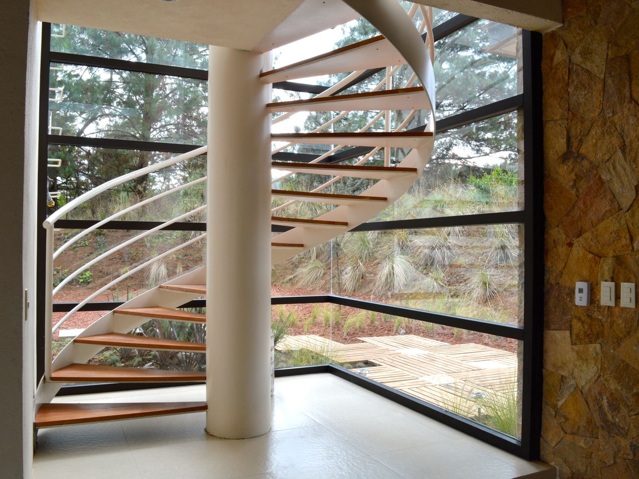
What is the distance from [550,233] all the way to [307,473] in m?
1.87

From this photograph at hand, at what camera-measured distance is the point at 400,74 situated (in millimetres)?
4447

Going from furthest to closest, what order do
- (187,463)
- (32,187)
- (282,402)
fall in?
(282,402)
(187,463)
(32,187)

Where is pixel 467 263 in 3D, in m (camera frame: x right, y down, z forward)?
(1.00, 0.16, 3.66)

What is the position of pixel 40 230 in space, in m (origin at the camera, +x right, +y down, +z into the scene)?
(-2.20, -0.07, 4.18)

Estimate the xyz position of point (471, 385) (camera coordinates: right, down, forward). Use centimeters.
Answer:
(101, 97, 359)

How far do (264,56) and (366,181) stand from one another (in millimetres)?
1604

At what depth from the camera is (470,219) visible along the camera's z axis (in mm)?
3572

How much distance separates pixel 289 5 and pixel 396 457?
256 centimetres

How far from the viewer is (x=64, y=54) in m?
4.23

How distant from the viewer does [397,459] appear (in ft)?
10.1

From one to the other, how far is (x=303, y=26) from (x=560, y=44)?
1433 mm

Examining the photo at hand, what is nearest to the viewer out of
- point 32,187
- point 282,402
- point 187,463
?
point 32,187

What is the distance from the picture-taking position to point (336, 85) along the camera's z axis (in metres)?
3.81

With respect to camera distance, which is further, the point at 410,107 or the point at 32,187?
the point at 410,107

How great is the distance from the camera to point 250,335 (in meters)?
3.44

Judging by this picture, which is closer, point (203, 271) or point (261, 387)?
point (261, 387)

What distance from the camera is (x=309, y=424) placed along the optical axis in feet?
11.9

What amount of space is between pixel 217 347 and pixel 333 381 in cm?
165

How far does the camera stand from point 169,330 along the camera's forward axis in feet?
14.9

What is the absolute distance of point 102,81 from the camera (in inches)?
172

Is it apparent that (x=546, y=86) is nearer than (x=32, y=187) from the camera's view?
No

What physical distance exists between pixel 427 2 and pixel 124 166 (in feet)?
9.15
